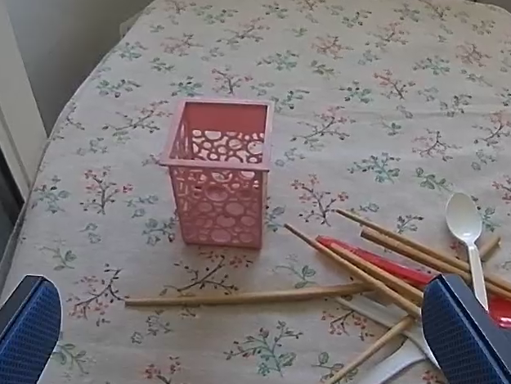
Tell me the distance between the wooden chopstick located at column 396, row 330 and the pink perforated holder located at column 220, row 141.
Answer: The Euclidean distance from the wooden chopstick located at column 396, row 330 to the pink perforated holder located at column 220, row 141 measures 21.0 cm.
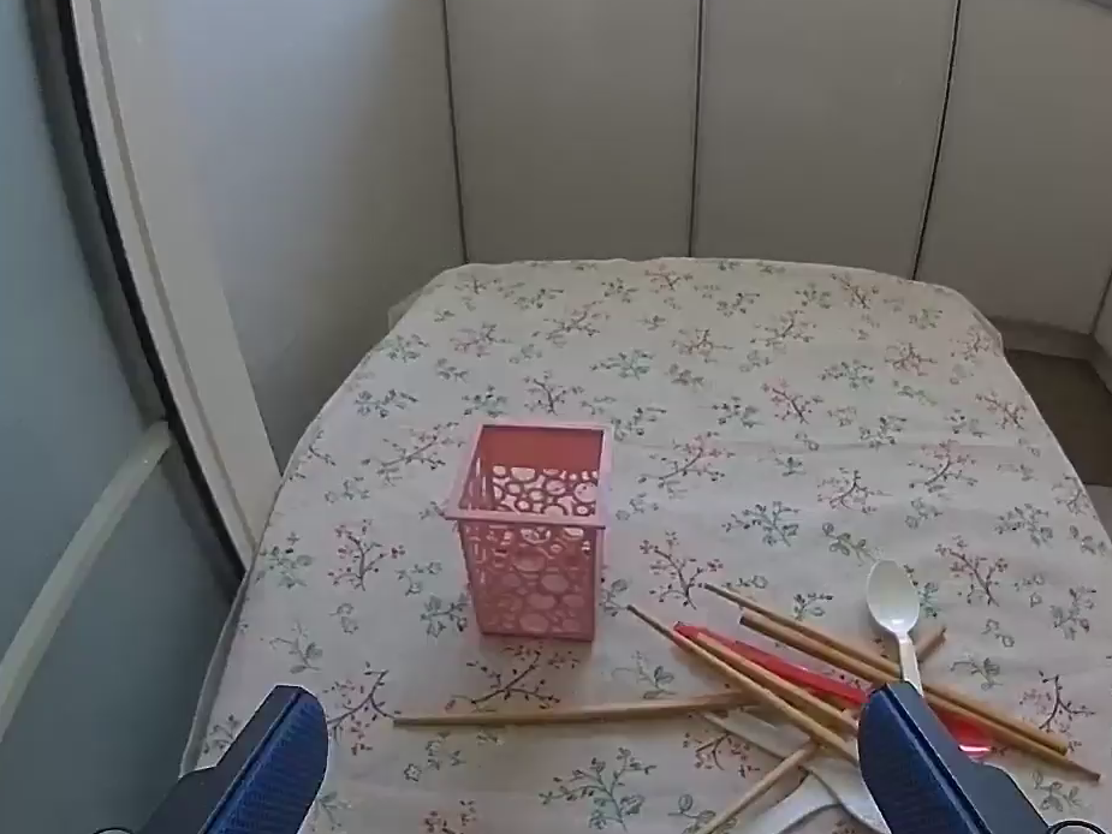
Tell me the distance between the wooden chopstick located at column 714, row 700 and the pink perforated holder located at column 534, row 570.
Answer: The Euclidean distance from the wooden chopstick located at column 714, row 700 to the pink perforated holder located at column 534, row 570 measures 11.7 cm.
